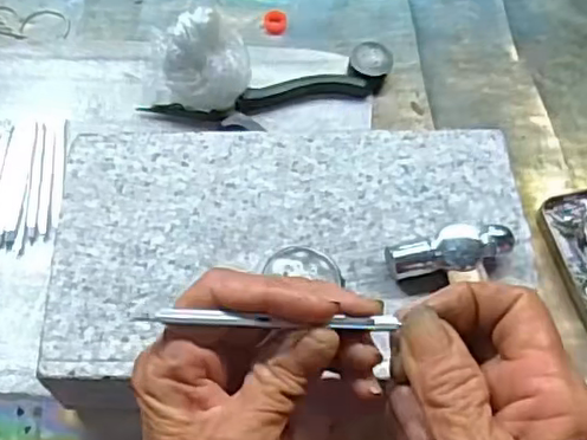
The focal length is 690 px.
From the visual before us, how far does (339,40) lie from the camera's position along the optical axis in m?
0.530

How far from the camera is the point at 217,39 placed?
1.509ft

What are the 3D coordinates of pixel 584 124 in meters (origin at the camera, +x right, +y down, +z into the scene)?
(0.201, -0.067, 0.504)

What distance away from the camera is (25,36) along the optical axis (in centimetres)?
51.6

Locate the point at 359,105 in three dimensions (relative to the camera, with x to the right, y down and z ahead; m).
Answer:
(0.046, -0.081, 0.498)

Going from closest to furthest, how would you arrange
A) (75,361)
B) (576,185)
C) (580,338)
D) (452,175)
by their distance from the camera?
(75,361) → (452,175) → (580,338) → (576,185)

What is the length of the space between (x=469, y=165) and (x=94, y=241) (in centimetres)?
20.7

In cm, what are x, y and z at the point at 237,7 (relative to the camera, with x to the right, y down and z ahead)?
(-4.5, -16.7, 53.9)

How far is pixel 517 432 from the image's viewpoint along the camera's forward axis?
22.3 cm

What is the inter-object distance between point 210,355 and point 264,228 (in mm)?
134

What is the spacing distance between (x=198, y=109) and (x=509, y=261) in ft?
0.730

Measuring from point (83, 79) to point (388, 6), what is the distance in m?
0.242

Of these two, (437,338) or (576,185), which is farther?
(576,185)

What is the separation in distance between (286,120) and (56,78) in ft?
0.566

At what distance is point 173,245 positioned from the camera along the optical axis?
355 mm

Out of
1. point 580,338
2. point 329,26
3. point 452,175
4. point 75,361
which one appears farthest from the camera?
point 329,26

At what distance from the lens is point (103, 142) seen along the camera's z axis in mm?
381

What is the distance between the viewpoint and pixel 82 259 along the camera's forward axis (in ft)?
1.140

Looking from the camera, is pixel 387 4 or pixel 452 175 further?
pixel 387 4

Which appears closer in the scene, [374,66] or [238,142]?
[238,142]

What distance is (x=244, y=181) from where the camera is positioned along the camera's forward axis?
37.5cm

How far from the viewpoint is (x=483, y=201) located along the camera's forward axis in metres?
0.378

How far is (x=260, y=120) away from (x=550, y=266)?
212mm
